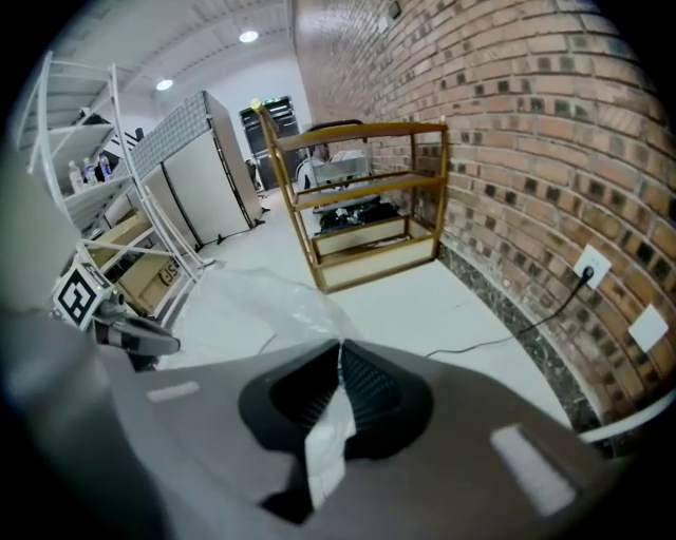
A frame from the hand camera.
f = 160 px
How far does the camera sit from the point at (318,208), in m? Measured from the camera, the point at (318,208) is 1.35 meters away.
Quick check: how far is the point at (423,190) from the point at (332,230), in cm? The direct distance between the point at (423,190) and the point at (332,230) works out to 60 centimeters.
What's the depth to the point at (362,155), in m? The point at (362,155) is at a depth of 1.20 meters.
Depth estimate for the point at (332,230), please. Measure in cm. The camera sees the point at (332,230) at a depth of 103 centimeters.
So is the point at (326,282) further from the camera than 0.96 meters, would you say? no
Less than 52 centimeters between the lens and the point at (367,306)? no
